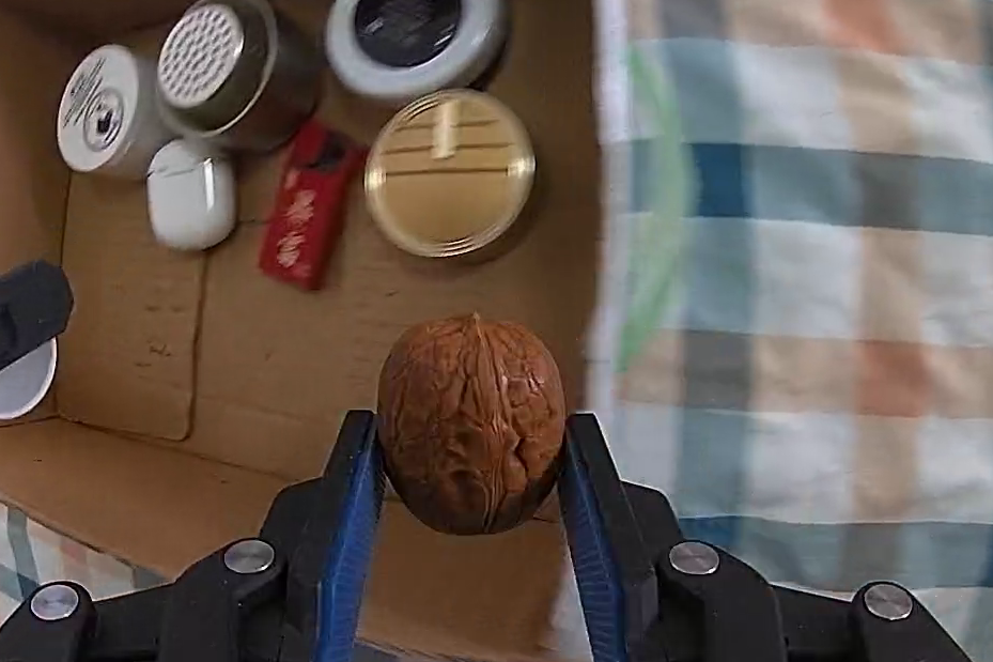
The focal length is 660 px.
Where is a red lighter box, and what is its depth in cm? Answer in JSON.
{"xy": [304, 224], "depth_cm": 26.9}
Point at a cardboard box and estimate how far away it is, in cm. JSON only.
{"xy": [208, 383], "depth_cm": 29.0}
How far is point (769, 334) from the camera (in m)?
0.216
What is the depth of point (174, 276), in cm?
30.0
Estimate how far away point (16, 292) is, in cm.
12.2
